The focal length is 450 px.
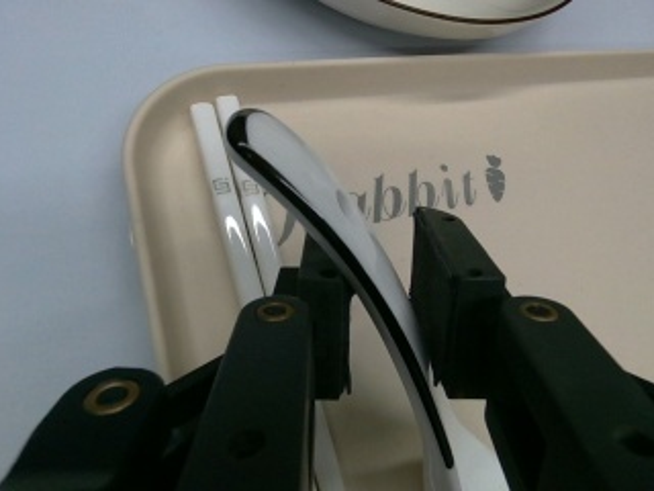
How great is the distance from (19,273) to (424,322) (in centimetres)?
10.6

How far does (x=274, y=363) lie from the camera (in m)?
0.063

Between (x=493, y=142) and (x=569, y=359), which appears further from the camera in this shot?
(x=493, y=142)

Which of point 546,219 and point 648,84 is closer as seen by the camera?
point 546,219

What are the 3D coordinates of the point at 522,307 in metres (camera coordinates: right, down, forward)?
(0.033, 0.011, 0.074)

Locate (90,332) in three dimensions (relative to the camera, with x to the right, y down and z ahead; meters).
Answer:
(-0.062, 0.023, 0.119)

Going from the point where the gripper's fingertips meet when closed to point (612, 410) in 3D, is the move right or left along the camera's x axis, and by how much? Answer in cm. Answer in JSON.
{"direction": "right", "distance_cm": 1.9}

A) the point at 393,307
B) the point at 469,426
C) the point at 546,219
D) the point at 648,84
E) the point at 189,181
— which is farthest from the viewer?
the point at 648,84

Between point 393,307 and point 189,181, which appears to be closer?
point 393,307

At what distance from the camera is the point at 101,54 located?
0.151m

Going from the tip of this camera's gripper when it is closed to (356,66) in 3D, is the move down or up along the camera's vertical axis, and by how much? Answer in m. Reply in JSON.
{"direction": "up", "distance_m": 0.065}

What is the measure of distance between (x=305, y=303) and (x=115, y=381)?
0.100ft

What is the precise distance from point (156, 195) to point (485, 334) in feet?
0.328

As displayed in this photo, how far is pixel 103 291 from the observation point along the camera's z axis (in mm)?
124

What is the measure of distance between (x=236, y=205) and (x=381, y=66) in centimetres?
7.4

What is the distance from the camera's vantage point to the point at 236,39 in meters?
0.166

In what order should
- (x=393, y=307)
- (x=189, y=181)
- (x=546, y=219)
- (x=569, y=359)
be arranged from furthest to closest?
(x=546, y=219) → (x=189, y=181) → (x=393, y=307) → (x=569, y=359)

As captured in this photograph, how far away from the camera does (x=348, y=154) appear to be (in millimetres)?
154

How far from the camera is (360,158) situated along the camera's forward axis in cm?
15.5

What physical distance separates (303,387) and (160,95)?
0.355 ft

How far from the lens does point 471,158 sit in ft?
0.544

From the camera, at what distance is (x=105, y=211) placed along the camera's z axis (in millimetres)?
132

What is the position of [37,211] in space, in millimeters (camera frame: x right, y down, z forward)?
(-81, -9, 128)

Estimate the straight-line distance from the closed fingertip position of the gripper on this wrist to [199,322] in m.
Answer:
0.056

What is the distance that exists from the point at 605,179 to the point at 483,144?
5.8 cm

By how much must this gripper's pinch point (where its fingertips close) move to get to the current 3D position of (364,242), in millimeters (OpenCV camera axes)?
(-9, -3, -26)

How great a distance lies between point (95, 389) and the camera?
0.062m
